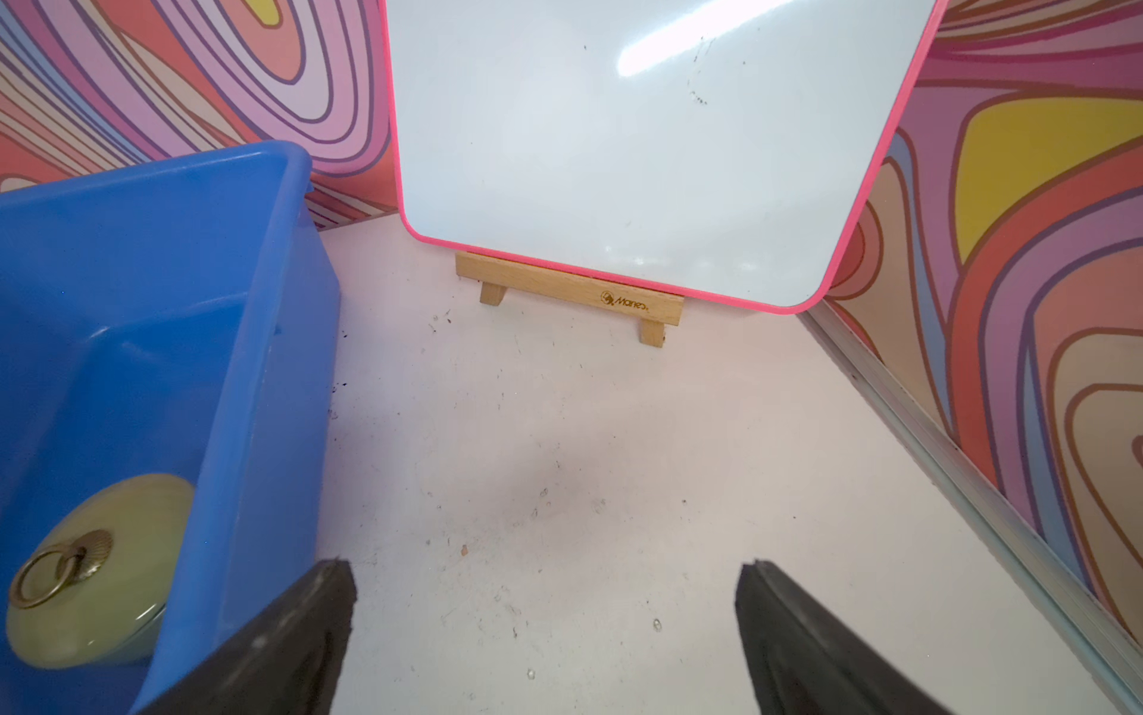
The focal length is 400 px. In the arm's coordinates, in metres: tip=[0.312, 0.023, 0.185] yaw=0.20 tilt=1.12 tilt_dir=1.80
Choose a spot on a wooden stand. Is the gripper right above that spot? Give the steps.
Wooden stand: at (652, 306)
Spot straight below the gripper: (573, 647)
Error right in the image ≈ 0.067 m
Error up in the image ≈ 0.197 m
Image right, in the arm's axes = (cos(yaw), sin(yaw)) = (cos(0.20), sin(0.20)) = (0.980, 0.199)
Image up, in the arm's axes = (-sin(yaw), cos(yaw)) = (-0.199, 0.980)
Move = error right × image right + error up × image up = 0.067 × (0.980, 0.199) + 0.197 × (-0.199, 0.980) = (0.026, 0.206) m
Target = tip + move = (0.312, 0.023) + (0.026, 0.206) = (0.338, 0.229) m
Length of the move = √(0.026² + 0.206²) = 0.208 m
Lined up (within 0.02 m)? 0.208 ≥ 0.02, so no
